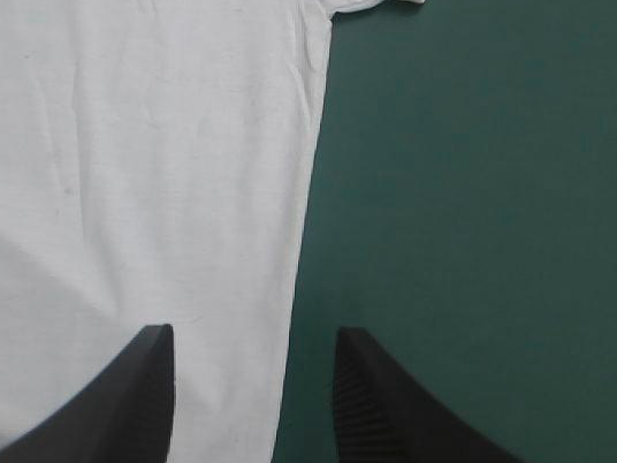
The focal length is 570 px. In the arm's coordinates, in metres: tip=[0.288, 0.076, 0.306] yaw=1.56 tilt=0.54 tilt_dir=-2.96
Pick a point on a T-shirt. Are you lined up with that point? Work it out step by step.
T-shirt: pixel (99, 131)
Going straight down, the gripper lands at: (288, 333)
Error right in the image ≈ -0.121 m
Error up in the image ≈ 0.125 m
Image right, in the arm's axes = (cos(yaw), sin(yaw)) = (cos(1.56), sin(1.56)) = (0.011, 1.000)
Image up, in the arm's axes = (-sin(yaw), cos(yaw)) = (-1.000, 0.011)
Move = error right · image right + error up · image up = -0.121 · (0.011, 1.000) + 0.125 · (-1.000, 0.011) = (-0.126, -0.120) m
Target = tip + move = (0.288, 0.076) + (-0.126, -0.120) = (0.162, -0.044) m
Length of the move = √((-0.126)² + (-0.120)²) = 0.174 m
Lined up (within 0.02 m)? 0.174 ≥ 0.02, so no
